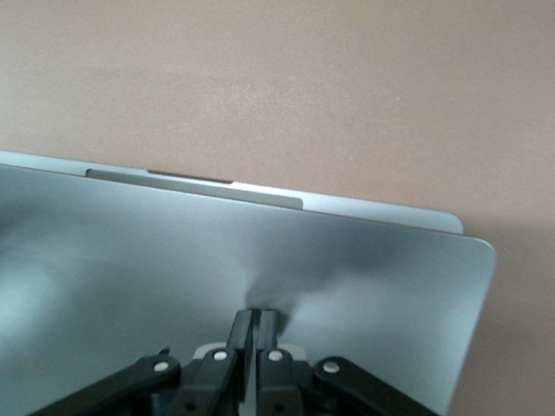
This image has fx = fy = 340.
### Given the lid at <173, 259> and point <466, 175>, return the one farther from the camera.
Point <466, 175>

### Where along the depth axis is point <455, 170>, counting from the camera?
Around 17.9 cm

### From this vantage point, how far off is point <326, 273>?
Around 14.3 cm

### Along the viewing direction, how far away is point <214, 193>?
Around 19.4 cm

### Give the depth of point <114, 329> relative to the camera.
Around 15.5 cm

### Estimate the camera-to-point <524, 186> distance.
Around 17.4 cm

